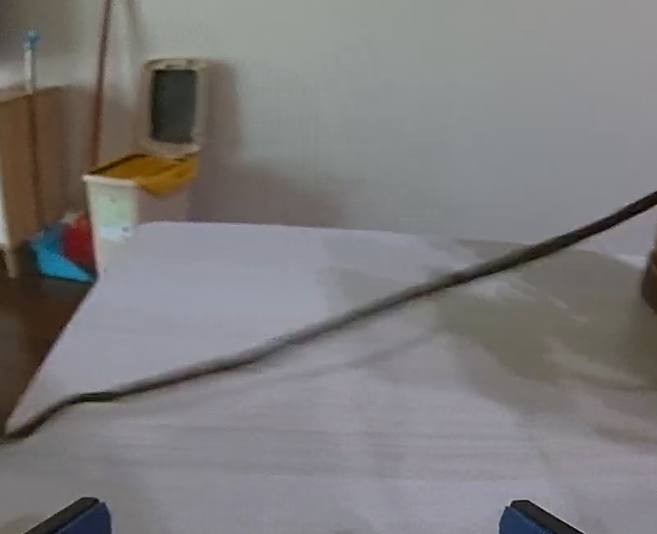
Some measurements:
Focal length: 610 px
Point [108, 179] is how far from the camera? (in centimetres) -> 153.0 cm.
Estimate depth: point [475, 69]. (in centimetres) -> 155.7 cm.
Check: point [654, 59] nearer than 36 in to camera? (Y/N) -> N.
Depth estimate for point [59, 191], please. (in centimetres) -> 191.4 cm.
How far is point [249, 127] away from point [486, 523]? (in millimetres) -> 1661 mm.
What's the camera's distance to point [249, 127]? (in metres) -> 1.762 m.
